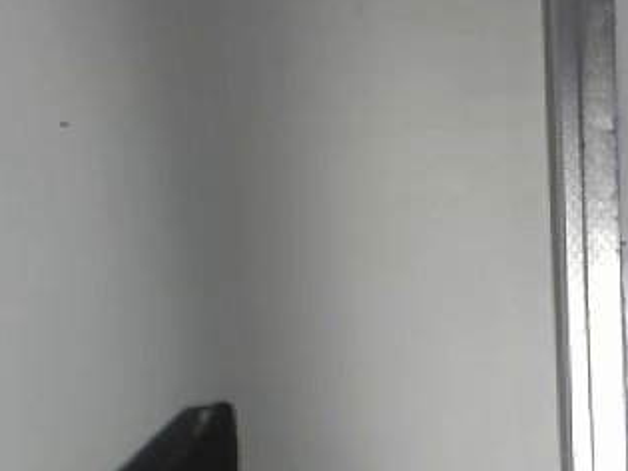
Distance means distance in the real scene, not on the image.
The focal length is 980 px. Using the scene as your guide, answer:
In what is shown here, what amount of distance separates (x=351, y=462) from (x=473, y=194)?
0.289 feet

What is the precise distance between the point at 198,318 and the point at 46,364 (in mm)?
48

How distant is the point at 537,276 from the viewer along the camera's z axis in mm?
273

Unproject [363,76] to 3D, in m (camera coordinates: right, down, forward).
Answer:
(0.014, -0.044, 0.270)

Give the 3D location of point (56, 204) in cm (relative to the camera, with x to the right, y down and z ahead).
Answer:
(-7.3, -0.9, 29.1)

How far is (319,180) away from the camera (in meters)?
0.278

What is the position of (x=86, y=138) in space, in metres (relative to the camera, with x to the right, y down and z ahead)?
(-0.064, -0.027, 0.286)

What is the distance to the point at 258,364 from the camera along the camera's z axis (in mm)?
292

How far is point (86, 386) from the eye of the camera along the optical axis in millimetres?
301

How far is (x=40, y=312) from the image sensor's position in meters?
0.298

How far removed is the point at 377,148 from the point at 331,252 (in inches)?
1.29

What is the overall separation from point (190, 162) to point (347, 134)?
4.6 centimetres

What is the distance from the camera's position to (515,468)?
285mm

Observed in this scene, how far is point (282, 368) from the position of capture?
0.291 m

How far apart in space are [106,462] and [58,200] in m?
0.080

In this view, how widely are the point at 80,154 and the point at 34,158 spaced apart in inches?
0.52

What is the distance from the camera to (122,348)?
0.974 ft

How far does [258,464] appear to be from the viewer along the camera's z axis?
298mm
